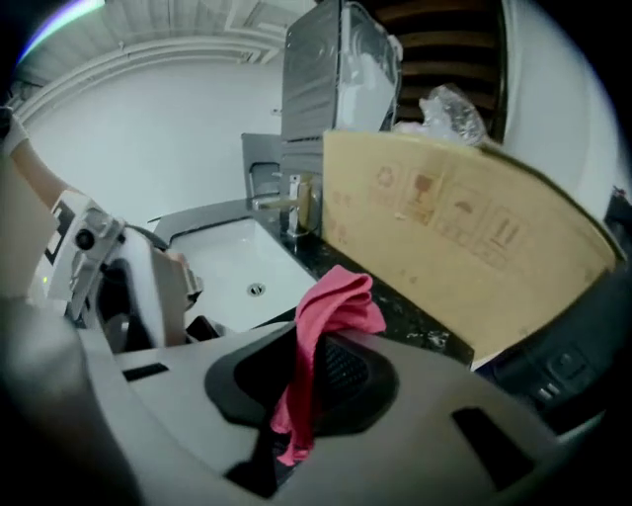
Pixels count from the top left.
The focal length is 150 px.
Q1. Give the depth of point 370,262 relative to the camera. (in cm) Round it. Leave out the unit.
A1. 31

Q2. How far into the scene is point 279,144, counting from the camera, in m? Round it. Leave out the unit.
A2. 1.92

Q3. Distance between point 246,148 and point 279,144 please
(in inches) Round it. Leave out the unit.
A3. 20

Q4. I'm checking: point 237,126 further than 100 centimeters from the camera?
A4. yes

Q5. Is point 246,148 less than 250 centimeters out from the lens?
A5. yes

